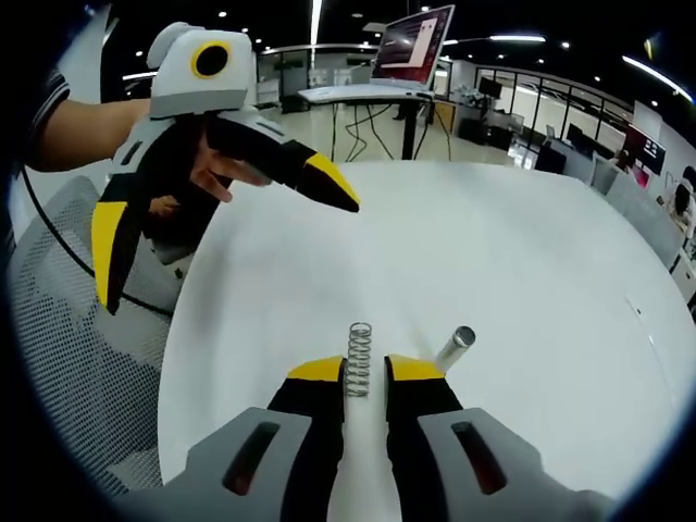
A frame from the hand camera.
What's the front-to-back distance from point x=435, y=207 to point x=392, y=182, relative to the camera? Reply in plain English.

About 5.8 cm further away.

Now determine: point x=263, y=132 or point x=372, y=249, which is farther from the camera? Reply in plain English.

Point x=372, y=249 is more distant.

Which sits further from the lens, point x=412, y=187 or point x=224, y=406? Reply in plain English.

Probably point x=412, y=187.

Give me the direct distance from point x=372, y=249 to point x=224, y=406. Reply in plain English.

Roughly 19.4 cm in a straight line.

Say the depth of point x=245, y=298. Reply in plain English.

Approximately 18.4 cm.

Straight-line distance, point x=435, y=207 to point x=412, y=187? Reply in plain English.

Close to 6.5 cm.

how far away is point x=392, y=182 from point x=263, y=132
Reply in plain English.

Roughly 26.4 cm in a straight line.

